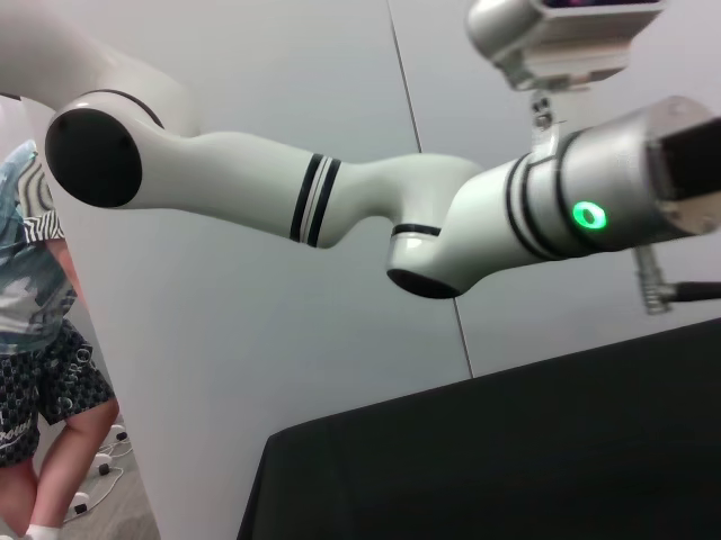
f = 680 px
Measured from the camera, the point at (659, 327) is 30.9 in away.
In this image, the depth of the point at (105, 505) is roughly 94.6 in.
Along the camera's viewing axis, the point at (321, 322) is 29.7 in out.
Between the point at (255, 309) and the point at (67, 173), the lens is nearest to the point at (67, 173).
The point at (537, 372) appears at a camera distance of 29.8 in.
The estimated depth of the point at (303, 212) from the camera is 15.8 in.
